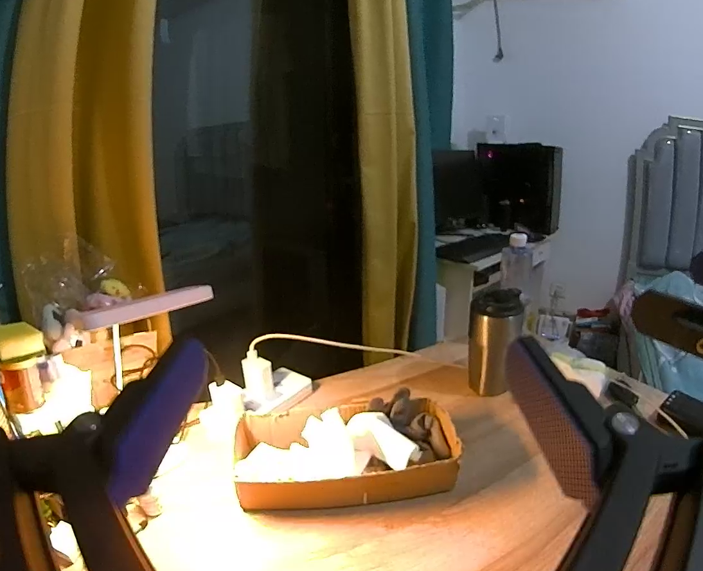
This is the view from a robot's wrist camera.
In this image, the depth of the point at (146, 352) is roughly 49.3 centimeters.
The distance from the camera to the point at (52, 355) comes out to 35.9 centimeters.
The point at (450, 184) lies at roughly 168.9 centimeters from the camera.
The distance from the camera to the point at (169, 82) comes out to 82.7 centimeters.
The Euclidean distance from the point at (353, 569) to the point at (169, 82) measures 105.1 centimeters.
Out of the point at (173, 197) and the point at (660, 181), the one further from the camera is the point at (660, 181).
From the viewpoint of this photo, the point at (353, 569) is 33.0 centimeters away.
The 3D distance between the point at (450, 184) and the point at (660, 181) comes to 118.8 centimeters.
